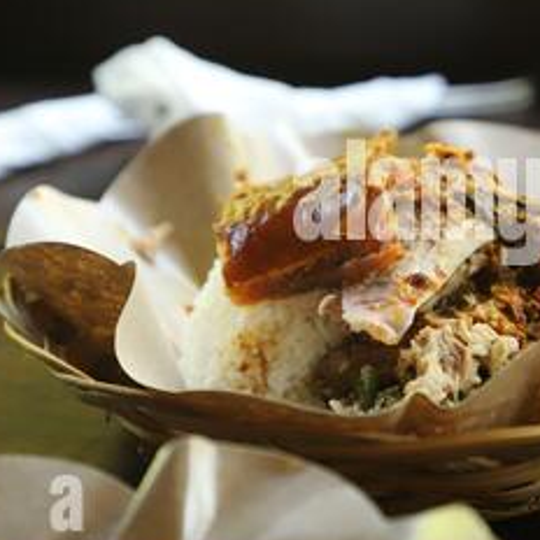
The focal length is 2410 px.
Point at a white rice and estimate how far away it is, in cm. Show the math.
Pixel: (257, 343)
Edge pixels: (185, 340), (336, 345)
Size in the image = √((336 - 185)² + (345 - 340)²) = 151 px
True size ≈ 4.1 cm
Depth = focal length × true size / size in the image = 2410 × 4.1 / 151 = 65.4 cm
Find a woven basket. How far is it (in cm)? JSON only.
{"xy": [436, 459], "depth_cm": 58.2}
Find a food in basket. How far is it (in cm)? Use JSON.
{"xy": [434, 282], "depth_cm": 63.3}
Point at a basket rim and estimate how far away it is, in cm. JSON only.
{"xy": [436, 445], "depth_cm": 57.7}
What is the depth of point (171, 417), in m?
0.604
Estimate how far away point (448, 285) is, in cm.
64.5
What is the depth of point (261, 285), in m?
0.643
